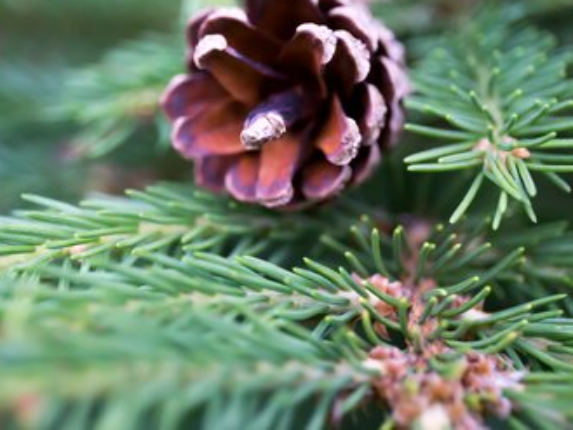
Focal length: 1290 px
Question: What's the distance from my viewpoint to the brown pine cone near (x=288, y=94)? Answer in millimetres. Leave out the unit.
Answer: 220

